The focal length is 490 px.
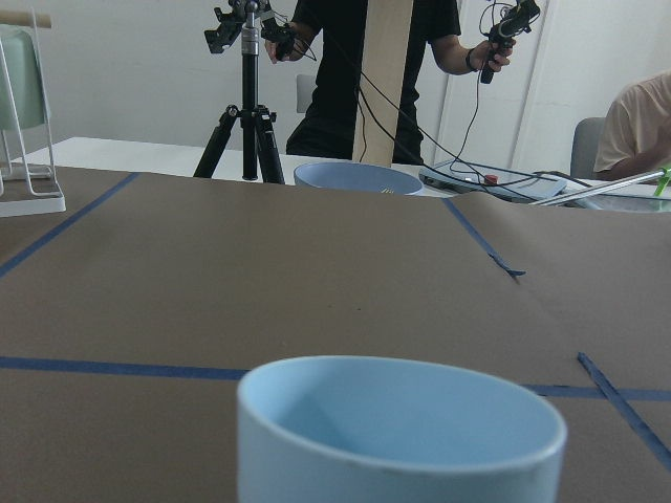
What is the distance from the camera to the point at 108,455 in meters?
0.215

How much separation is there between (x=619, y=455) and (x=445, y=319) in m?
0.138

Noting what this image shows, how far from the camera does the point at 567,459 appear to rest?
0.238 meters

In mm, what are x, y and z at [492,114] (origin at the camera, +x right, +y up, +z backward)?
(787, 704, -2457)

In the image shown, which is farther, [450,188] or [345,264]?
[450,188]

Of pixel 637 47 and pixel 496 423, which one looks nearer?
pixel 496 423

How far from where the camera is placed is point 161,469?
210 mm

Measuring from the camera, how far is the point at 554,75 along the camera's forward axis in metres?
2.406

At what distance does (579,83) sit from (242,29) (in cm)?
231.2

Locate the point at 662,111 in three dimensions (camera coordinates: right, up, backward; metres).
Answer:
(0.996, 0.437, -1.481)

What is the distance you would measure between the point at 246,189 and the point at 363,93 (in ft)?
2.131

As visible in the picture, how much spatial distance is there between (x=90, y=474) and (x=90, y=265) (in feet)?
0.688

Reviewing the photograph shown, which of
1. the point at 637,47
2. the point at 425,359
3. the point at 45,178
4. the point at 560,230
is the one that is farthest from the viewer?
the point at 637,47

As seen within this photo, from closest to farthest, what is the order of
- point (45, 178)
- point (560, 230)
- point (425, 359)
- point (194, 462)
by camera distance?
point (194, 462)
point (425, 359)
point (45, 178)
point (560, 230)

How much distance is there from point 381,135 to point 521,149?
1621mm

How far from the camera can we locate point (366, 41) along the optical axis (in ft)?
3.671

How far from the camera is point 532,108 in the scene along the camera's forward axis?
2.457 metres

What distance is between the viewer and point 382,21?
1.102m

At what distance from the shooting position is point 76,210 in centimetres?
48.1

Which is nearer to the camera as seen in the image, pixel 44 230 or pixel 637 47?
pixel 44 230

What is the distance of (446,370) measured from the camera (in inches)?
6.63

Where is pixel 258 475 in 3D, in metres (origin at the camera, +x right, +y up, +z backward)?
(-0.017, -0.050, -0.110)

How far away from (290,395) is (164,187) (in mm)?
480
